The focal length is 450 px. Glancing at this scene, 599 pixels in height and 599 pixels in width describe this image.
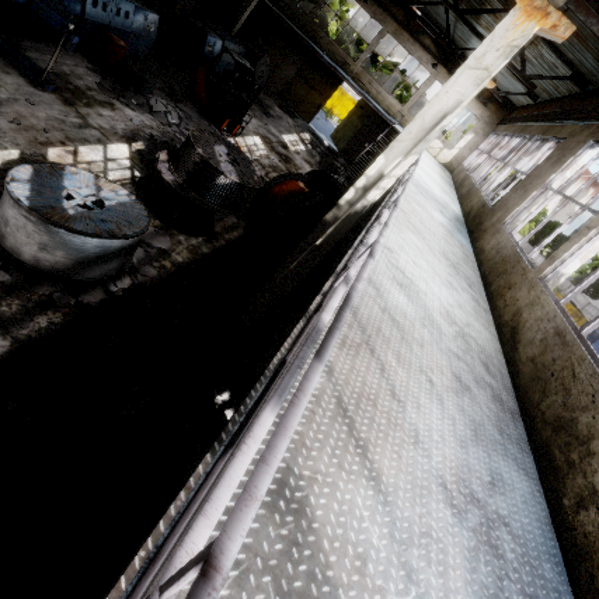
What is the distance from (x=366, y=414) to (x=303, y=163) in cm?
2019

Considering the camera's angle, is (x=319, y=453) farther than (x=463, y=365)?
No

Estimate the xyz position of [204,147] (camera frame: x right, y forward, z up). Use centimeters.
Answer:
(-211, 1012, 348)

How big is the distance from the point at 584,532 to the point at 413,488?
1.57m

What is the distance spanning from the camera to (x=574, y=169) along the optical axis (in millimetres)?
9273

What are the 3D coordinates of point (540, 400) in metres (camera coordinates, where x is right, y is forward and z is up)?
(2.52, 4.56, -1.03)

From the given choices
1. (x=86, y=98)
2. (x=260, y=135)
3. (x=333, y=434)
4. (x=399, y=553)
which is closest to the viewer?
(x=399, y=553)

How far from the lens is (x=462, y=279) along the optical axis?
741 cm

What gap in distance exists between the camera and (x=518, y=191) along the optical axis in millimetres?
10879

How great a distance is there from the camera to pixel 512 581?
2690 mm

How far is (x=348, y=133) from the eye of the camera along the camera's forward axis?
28957 millimetres

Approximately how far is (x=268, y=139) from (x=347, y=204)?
1450 centimetres

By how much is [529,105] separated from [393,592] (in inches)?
943

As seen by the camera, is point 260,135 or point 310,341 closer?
point 310,341

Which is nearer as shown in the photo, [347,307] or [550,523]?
[347,307]

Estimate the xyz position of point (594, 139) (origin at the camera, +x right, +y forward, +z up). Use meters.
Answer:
(6.45, 8.80, 3.49)

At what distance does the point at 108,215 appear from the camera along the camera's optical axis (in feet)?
24.6

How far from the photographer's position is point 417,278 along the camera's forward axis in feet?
18.6

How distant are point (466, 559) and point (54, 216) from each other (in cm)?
663

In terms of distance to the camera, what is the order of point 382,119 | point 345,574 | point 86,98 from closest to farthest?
point 345,574
point 86,98
point 382,119

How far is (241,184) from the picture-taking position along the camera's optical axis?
10172 millimetres

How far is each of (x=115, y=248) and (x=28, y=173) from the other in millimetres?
1803

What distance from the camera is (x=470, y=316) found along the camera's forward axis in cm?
613
